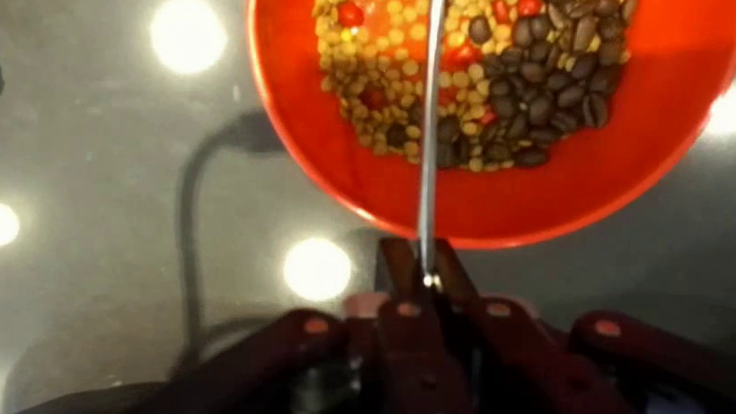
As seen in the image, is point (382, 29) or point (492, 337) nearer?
point (492, 337)

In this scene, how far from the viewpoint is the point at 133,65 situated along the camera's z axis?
0.24m

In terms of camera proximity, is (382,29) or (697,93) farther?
(382,29)

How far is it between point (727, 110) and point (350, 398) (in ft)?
0.62

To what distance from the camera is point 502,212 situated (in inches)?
8.66

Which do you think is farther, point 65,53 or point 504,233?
point 65,53

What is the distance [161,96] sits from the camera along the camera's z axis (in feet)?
0.79

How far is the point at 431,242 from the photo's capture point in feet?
0.54

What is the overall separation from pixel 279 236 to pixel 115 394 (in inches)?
4.14

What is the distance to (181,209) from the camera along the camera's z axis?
0.25 metres

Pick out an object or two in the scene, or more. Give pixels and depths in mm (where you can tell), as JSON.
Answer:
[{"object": "metal spoon", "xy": [432, 72]}, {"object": "red-orange bowl", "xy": [691, 54], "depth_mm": 208}]

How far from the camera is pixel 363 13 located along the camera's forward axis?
227mm

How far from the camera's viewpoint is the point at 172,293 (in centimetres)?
26.4

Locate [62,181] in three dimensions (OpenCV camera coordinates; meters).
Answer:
(-0.120, -0.010, 0.249)

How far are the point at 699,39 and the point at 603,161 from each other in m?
0.04

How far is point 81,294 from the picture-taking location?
264 mm

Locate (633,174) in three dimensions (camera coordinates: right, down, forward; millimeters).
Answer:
(78, -10, 206)

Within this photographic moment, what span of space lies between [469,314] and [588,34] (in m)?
0.13
